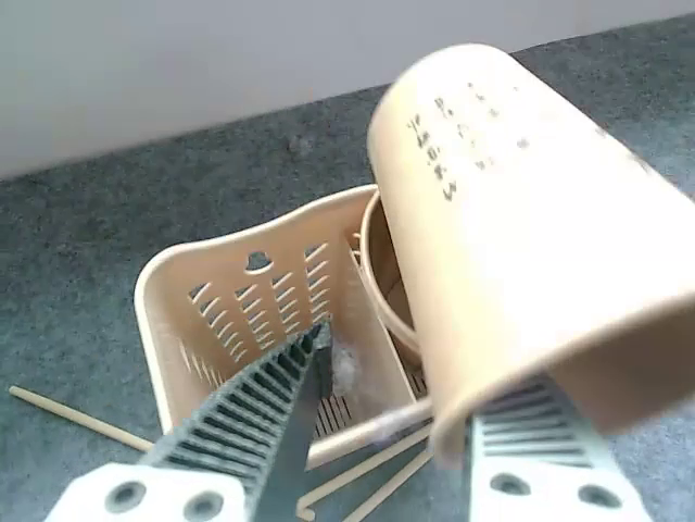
[request] Please tell me the depth of the basket at (218, 306) as seen from the camera.
[reply] approximately 21.0 centimetres
[request] Looking at this photo, what's the depth of the spot at pixel (654, 35)?
[reply] approximately 46.2 centimetres
[request] Need the farther of the spot at pixel (9, 253) and the spot at pixel (241, 463) from the camera.
[reply] the spot at pixel (9, 253)
[request] Depth of the spot at pixel (224, 114) from the viewer?
[reply] approximately 38.9 centimetres
[request] Which is the more distant of the spot at pixel (325, 40) and the spot at pixel (290, 222)?
[reply] the spot at pixel (325, 40)
[request] I want to know how far the spot at pixel (654, 35) is from the basket at (218, 306).
[reply] approximately 48.6 centimetres
[request] what is distance of the spot at pixel (38, 91) to the camera
[reply] approximately 32.1 centimetres
